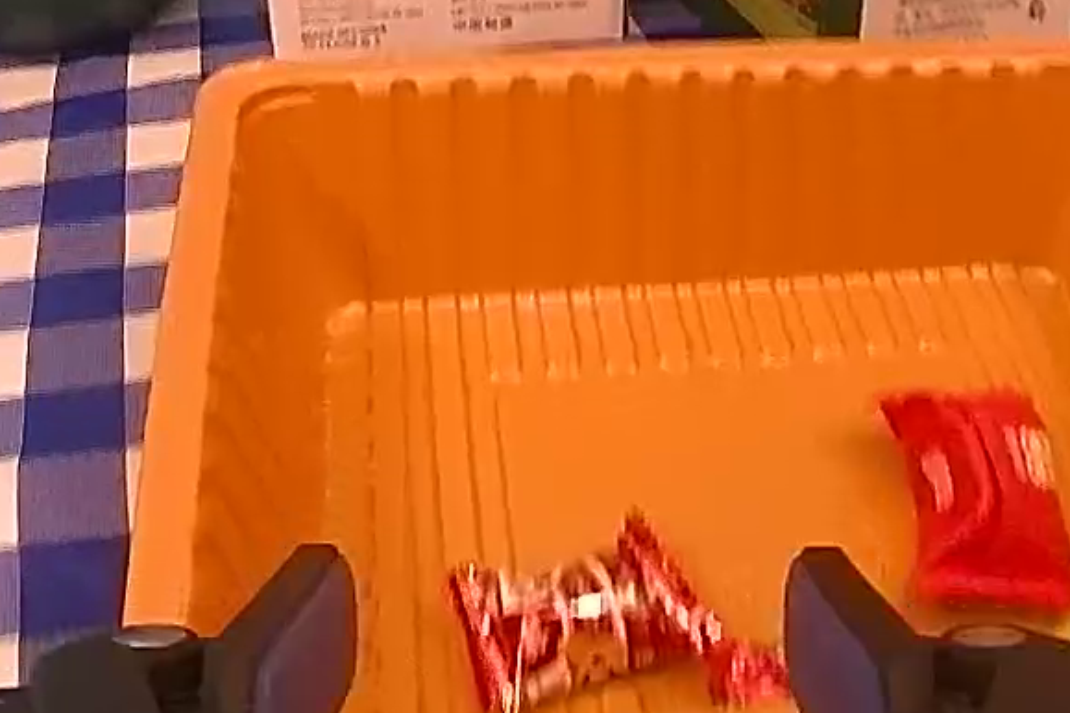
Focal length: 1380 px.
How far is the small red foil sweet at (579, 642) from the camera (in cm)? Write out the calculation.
True size ≈ 5.1 cm
Opposite edges: (474, 673), (704, 606)
Apparent size = √((704 − 474)² + (673 − 606)²) = 240 px
Depth = focal length × true size ÷ apparent size = 1380 × 5.1 ÷ 240 = 29.3 cm
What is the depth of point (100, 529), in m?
0.32
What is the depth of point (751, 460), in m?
0.34
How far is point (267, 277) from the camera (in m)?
0.33
